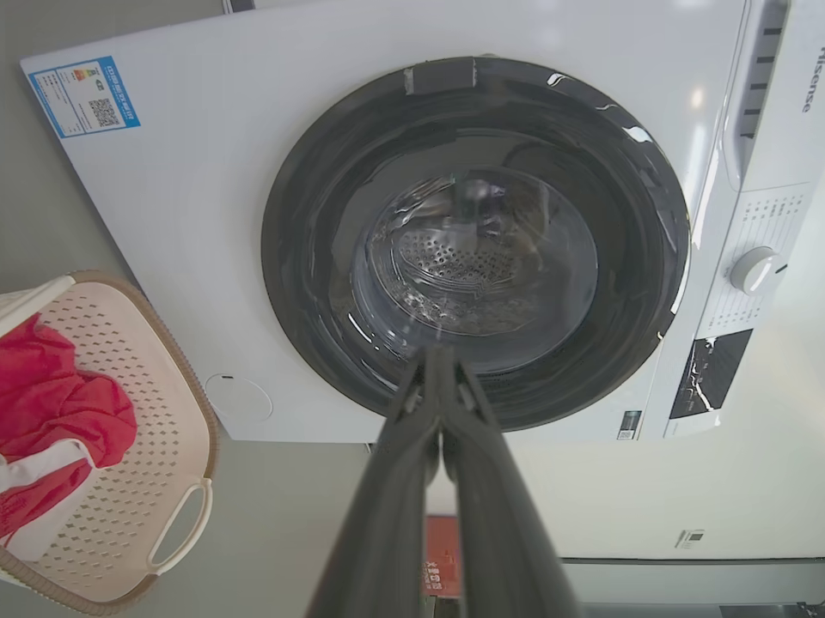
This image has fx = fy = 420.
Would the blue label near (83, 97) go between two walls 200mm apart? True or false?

true

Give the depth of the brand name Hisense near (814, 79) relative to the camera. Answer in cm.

That's 41.2cm.

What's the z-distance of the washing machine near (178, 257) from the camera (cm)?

That's 55.4cm.

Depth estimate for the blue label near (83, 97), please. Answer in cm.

44.9cm, roughly.

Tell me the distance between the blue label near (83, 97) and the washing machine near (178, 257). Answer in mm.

Straight line: 199mm.

